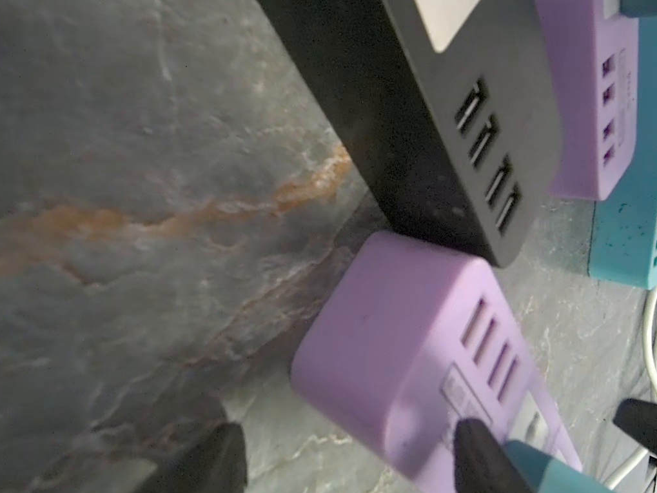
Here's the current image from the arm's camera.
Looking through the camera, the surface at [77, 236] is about 0.07 m away.
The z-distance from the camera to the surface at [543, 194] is 0.12 m.
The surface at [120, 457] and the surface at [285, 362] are 0.04 m apart.
